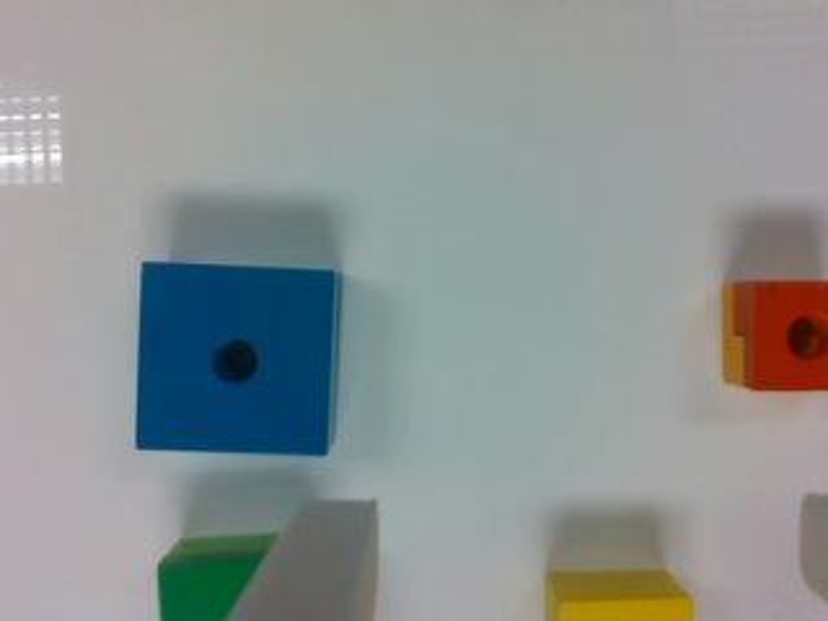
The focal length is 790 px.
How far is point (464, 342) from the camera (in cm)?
32.0
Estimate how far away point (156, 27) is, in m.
0.316
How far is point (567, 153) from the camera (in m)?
0.317
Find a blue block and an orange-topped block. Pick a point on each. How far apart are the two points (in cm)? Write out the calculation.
Blue block: at (236, 366), depth ≈ 31.0 cm
Orange-topped block: at (774, 319), depth ≈ 29.0 cm
Difference across the image ≈ 20.1 cm
Depth difference = 31.0 - 29.0 = 2.0 cm
Straight-line distance = √(difference across the image² + depth difference²) = √(20.1² + 2.0²) = 20.2 cm
